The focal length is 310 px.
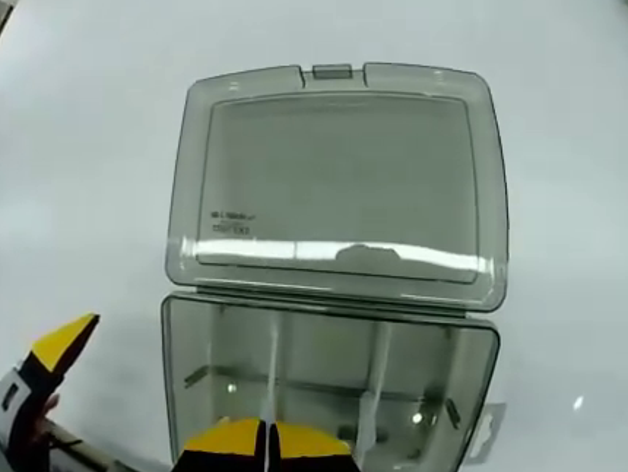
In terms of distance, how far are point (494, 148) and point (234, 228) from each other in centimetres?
13.5

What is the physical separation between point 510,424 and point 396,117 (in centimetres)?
19.6

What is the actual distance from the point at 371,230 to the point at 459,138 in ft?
0.21

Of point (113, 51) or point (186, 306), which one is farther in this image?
point (113, 51)

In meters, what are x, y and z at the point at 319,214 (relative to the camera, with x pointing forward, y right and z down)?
(0.144, 0.002, -0.010)

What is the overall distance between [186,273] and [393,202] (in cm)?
10.6

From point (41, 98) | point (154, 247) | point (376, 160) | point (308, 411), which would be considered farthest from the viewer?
point (41, 98)

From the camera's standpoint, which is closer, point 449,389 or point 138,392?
point 449,389

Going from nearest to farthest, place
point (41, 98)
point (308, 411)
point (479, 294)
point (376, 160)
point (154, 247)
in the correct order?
point (479, 294) → point (376, 160) → point (308, 411) → point (154, 247) → point (41, 98)

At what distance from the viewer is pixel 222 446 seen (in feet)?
0.24

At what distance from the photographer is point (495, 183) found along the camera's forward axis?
0.414 feet

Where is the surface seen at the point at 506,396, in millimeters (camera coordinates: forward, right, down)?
(147, 125, 91)

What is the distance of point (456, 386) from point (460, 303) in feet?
0.19

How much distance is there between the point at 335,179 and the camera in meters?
0.14

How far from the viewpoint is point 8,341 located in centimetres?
23.6

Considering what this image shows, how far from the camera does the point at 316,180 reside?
14.6cm

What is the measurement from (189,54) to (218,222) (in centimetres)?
14.6

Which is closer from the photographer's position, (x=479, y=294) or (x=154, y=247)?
(x=479, y=294)

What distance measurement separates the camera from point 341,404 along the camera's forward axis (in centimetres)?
16.4

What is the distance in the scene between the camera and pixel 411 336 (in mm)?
159

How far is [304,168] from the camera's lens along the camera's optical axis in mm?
148

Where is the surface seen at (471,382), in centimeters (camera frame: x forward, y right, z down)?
(11.9, 7.6, 6.3)

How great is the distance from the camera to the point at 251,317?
17.5cm
